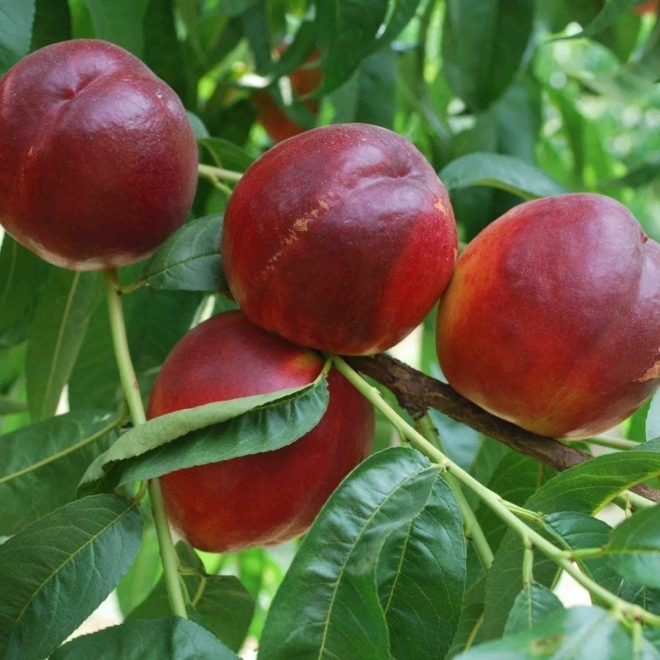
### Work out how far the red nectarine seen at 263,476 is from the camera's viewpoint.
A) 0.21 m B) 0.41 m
B

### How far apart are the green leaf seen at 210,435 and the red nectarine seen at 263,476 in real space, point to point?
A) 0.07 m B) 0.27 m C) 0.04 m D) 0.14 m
C

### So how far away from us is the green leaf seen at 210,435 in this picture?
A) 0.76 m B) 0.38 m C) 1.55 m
B

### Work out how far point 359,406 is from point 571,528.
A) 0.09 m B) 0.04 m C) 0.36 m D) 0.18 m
A

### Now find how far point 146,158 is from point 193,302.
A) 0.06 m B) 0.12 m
B

